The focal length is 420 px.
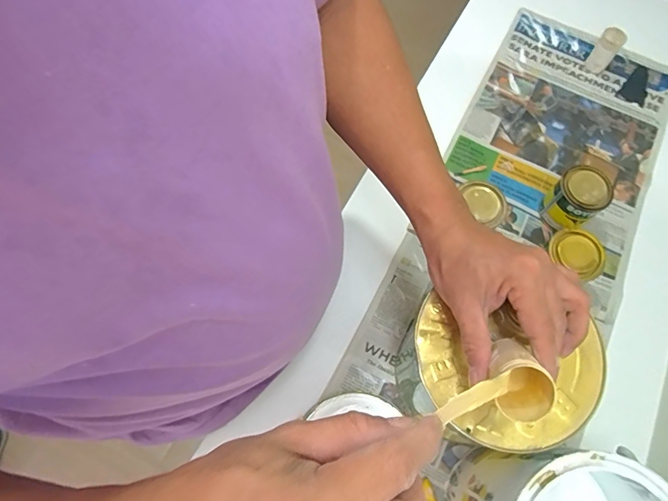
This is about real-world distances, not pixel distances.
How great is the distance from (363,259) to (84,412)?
366mm

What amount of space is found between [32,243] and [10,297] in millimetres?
25

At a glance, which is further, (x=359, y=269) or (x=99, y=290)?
(x=359, y=269)

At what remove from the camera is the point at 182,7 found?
0.18 meters

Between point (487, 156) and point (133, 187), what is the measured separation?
1.877 feet

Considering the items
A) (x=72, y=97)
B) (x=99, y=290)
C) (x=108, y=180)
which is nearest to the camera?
(x=72, y=97)

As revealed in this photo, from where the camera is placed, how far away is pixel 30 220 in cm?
17.5

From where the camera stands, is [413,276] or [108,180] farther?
[413,276]

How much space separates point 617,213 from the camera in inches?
23.84

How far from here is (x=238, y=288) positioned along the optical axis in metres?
0.28

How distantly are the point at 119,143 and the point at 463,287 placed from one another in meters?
0.24

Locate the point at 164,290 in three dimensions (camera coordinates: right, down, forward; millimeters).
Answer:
(-92, 22, 245)

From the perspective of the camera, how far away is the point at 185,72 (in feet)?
0.63

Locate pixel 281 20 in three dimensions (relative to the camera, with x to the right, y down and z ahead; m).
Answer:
(-0.025, -0.113, 0.212)

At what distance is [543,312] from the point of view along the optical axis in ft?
0.96

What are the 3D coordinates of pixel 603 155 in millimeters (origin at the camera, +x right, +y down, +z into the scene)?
(437, -155, 645)

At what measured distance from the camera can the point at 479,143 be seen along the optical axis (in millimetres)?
660

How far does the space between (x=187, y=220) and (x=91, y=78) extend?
0.08 metres

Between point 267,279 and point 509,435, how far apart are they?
8.99 inches

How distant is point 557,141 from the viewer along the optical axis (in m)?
0.66

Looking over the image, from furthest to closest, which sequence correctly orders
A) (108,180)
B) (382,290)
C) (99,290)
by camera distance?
1. (382,290)
2. (99,290)
3. (108,180)

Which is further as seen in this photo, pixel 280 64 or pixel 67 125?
pixel 280 64

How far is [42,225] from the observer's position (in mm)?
180
